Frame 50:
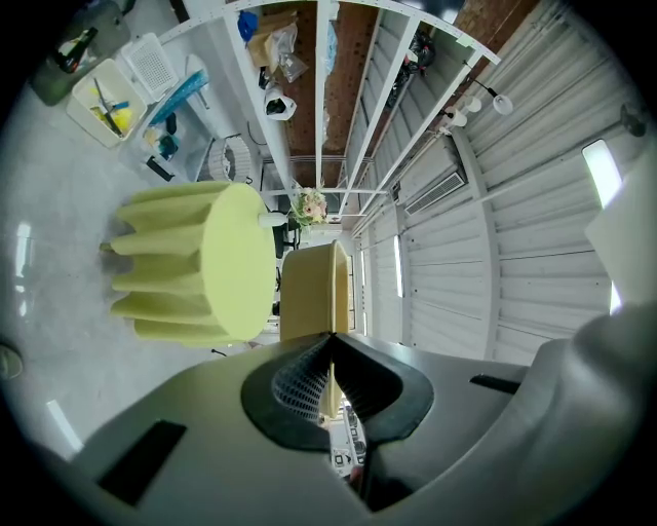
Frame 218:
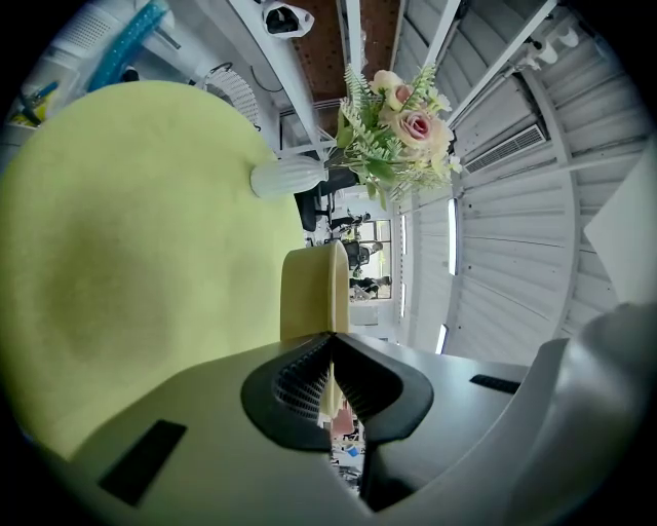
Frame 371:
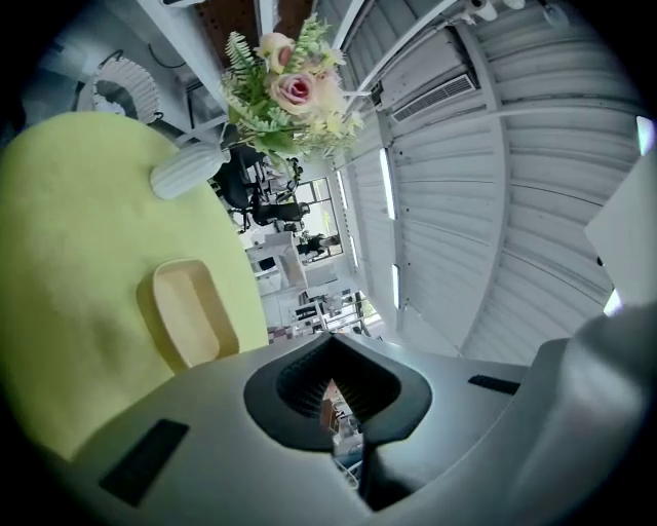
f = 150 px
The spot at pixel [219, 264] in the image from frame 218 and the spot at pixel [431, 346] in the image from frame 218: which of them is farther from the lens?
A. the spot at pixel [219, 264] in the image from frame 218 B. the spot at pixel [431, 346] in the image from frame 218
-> B
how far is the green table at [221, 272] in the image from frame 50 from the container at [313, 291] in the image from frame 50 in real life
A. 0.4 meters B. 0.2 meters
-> A
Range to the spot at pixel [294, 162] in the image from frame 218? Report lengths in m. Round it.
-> 0.2 meters
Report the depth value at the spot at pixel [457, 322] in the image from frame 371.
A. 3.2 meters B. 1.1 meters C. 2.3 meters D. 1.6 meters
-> C
